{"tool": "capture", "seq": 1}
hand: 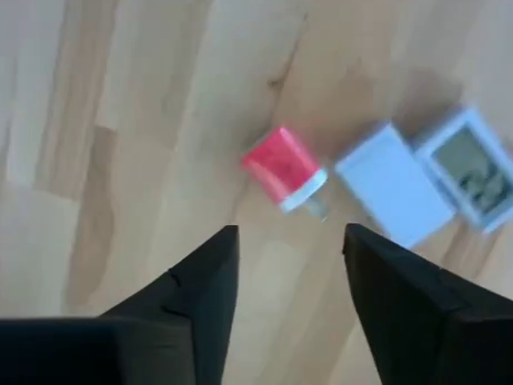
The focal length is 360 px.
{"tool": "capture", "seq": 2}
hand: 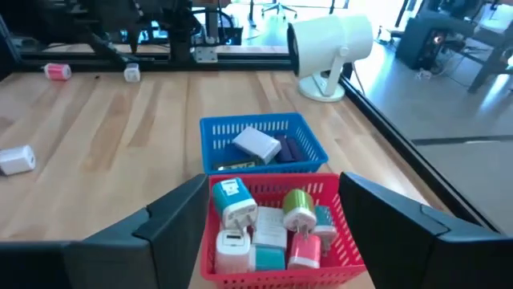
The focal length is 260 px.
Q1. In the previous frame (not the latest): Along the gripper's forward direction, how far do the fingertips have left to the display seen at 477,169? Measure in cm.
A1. 8.0

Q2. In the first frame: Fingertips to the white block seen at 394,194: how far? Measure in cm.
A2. 9.8

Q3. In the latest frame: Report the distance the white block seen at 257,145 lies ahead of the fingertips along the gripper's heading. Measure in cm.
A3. 23.8

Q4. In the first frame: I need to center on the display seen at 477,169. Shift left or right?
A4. right

